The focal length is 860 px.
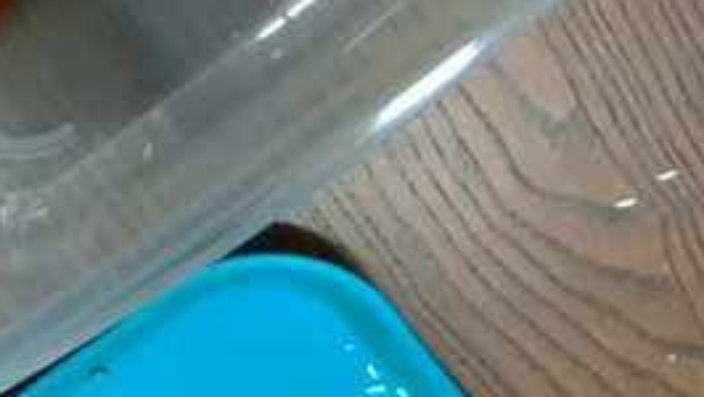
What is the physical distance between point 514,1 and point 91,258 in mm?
147

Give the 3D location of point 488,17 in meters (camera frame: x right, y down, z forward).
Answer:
(0.038, -0.052, 0.259)

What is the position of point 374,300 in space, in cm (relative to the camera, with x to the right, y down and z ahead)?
(0.6, 3.2, 27.6)

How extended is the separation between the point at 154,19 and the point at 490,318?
0.144 metres

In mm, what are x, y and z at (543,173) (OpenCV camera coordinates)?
(58, -8, 280)

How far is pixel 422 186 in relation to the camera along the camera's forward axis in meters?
0.274

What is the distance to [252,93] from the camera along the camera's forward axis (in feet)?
0.830

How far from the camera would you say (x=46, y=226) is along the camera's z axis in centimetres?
25.3

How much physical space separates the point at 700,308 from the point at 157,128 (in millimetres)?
189

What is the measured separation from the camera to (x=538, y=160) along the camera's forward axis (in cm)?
27.9

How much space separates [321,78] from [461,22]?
4.4 centimetres

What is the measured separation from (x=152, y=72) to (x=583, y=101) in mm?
131

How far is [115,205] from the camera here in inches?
10.03

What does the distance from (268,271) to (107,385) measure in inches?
2.56

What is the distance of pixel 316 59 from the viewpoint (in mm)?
254

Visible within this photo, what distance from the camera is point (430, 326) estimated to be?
0.288 m

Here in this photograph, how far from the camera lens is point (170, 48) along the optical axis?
0.245 meters

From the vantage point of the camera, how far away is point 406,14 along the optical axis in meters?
0.257
